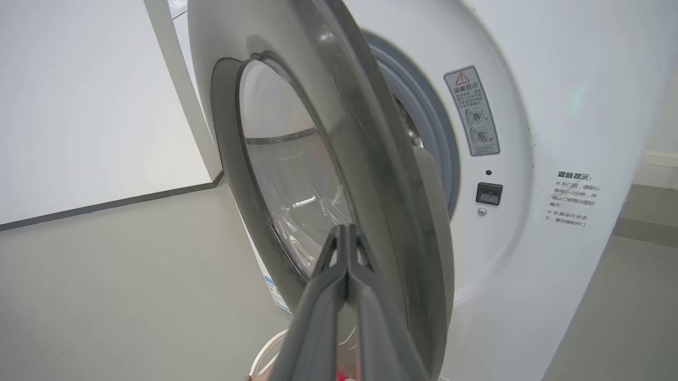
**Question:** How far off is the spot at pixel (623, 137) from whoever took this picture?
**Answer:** It's 18 cm away.

